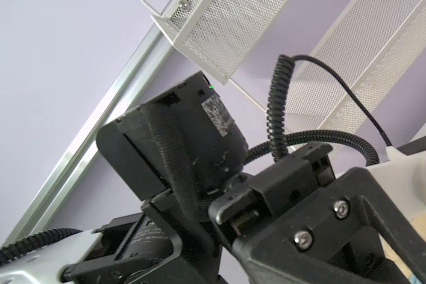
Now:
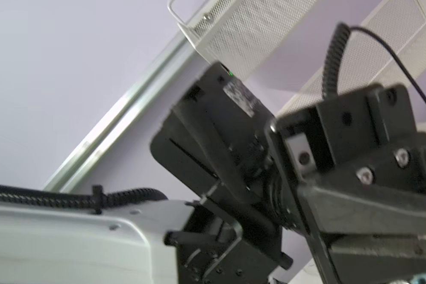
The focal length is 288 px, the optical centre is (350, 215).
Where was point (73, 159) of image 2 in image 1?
[55, 175]
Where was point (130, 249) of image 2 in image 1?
moved
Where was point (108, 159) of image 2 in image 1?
[94, 169]
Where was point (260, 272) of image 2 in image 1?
moved
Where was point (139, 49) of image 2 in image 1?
[114, 46]
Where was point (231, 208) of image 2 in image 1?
moved
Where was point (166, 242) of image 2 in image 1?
moved
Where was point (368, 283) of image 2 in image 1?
moved
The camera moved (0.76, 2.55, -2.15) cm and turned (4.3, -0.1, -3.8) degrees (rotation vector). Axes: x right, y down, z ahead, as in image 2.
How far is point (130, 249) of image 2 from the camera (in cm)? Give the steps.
Same point in image 1: it moved, so can't triangulate
Estimated depth ≈ 19.6 cm
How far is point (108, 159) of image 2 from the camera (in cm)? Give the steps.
Same point in image 1: (94, 169)
Lens distortion: small, but non-square pixels can throw off triangulation
Estimated depth ≈ 48.3 cm
